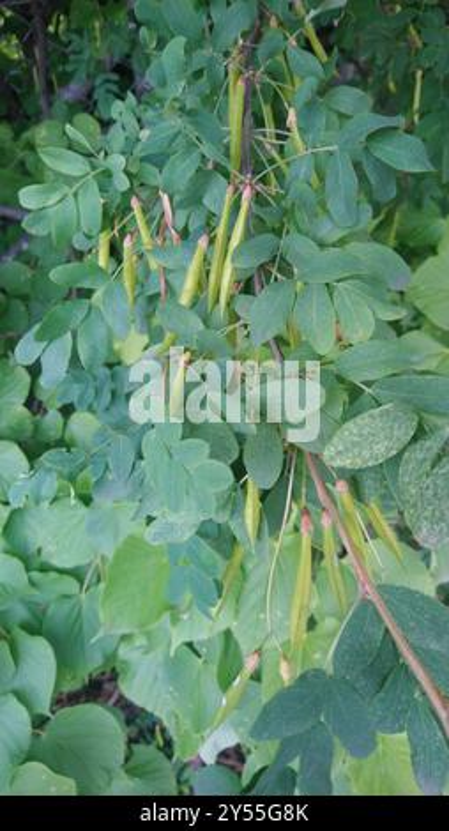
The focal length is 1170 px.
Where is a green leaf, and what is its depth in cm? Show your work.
Position in the image: (135, 587)
Endpoints: (122, 632), (145, 543)
Span in the image = √((145 - 122)² + (632 - 543)²) = 92 px
Real span ≈ 3.8 cm
Depth = focal length × real span / span in the image = 1170 × 3.8 / 92 = 48.3 cm
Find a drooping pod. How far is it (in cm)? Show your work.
Position in the image: (301, 591)
Endpoints: (296, 663), (308, 513)
Span in the image = √((308 - 296)² + (663 - 513)²) = 150 px
Real span ≈ 4.6 cm
Depth = focal length × real span / span in the image = 1170 × 4.6 / 150 = 35.9 cm
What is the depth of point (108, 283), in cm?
38.6
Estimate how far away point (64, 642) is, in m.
0.510
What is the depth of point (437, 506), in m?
0.318
